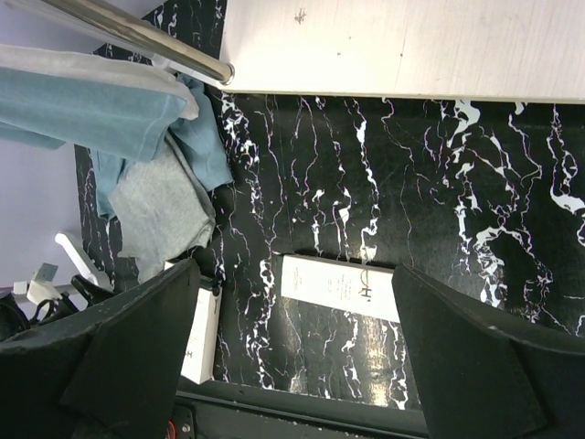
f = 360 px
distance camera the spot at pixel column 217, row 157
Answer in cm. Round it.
Maybe 58 cm.

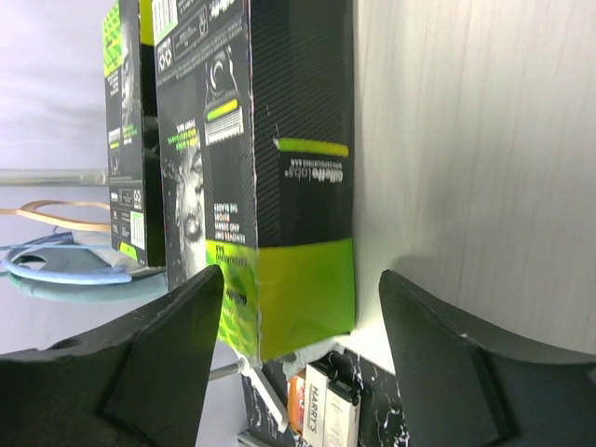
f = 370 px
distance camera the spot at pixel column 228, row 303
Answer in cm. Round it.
Maybe 15 cm.

